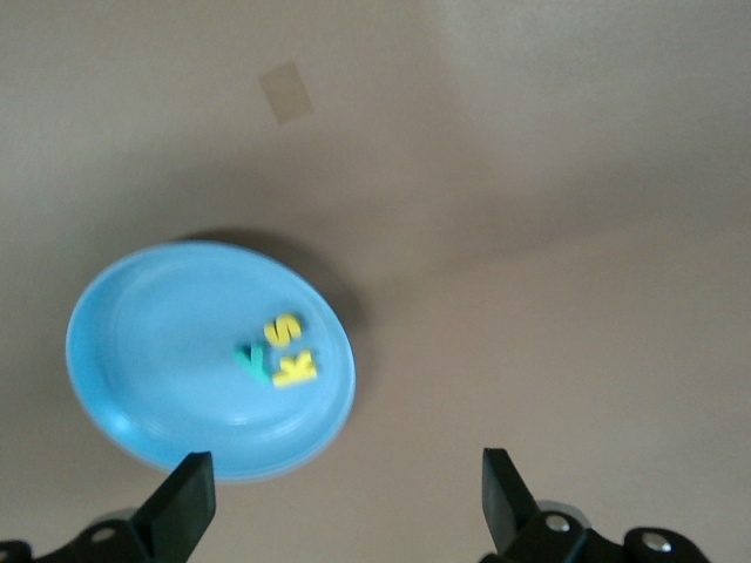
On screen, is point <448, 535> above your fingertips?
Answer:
No.
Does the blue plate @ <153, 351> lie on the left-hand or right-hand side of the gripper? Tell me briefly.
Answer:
Left for the blue plate @ <153, 351>.
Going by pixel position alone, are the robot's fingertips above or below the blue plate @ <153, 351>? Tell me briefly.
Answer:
The robot's fingertips appear below the blue plate @ <153, 351> in the picture.
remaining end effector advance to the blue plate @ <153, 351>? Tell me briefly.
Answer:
Roughly 0.170 meters ahead of the tips.
